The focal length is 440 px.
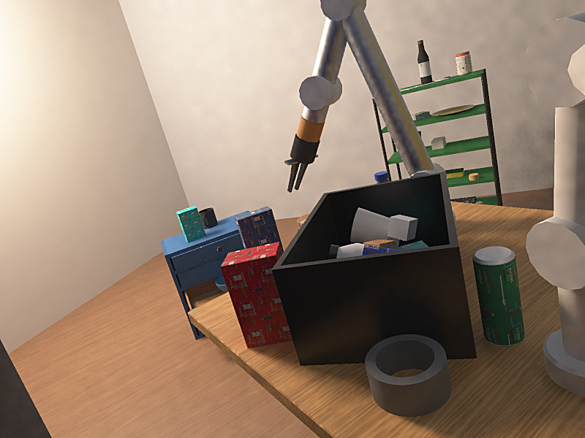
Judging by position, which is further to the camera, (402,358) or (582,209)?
(402,358)

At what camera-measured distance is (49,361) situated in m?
2.506

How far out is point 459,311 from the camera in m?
0.586

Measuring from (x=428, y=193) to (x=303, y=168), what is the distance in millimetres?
383

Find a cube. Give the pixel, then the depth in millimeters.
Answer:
(402, 227), 753 millimeters

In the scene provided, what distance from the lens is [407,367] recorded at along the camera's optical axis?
618 mm

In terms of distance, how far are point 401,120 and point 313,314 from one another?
53.7 centimetres

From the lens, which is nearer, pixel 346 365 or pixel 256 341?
pixel 346 365

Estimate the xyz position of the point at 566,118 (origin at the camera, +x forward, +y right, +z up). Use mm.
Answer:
(419, 262, 96)

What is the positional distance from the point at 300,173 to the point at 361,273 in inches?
24.76

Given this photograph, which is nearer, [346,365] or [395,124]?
[346,365]

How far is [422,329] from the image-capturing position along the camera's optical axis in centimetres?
61.1

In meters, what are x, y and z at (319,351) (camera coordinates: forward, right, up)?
(0.671, 0.041, -0.203)

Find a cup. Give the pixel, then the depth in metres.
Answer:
(370, 227), 0.808 metres

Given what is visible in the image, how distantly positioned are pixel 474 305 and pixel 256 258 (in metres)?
0.369

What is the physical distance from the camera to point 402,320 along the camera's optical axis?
2.014 feet

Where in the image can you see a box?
[257,294]

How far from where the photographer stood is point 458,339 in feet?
1.973

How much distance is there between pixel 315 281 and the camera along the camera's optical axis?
0.630 m

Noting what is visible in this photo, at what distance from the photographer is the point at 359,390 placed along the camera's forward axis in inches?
23.75
